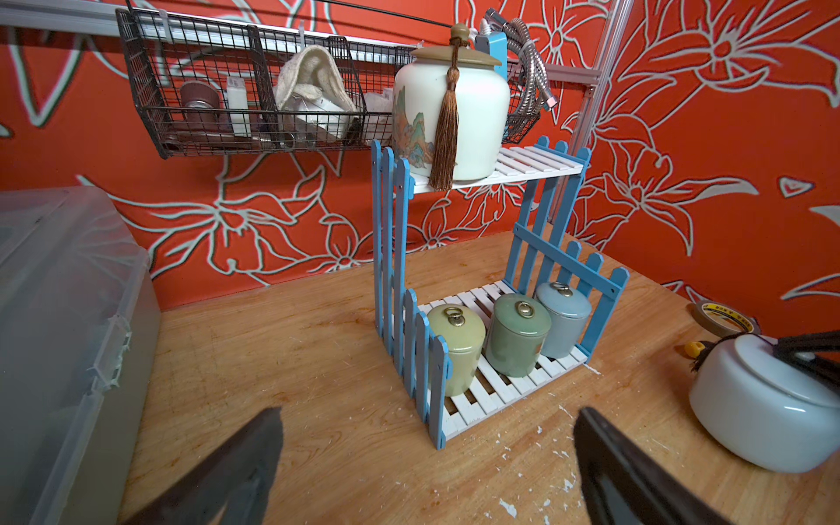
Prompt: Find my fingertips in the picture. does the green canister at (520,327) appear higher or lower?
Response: higher

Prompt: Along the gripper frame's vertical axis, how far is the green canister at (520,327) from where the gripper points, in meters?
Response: down: 0.169 m

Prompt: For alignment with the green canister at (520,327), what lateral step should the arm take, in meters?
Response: right: 0.127 m

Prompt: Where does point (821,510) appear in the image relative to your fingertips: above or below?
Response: below

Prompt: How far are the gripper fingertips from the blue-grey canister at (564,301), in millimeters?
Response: 394 mm

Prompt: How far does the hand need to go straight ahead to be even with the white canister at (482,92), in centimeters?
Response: 24.9 cm

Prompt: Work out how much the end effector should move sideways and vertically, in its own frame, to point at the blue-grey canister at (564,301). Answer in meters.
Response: right: 0.205 m; down: 0.165 m

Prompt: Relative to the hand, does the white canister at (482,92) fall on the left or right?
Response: right

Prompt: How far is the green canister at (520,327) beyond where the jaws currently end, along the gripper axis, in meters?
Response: 0.245 m

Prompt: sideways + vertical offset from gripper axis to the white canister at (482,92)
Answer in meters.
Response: right: 0.054 m; up: 0.090 m

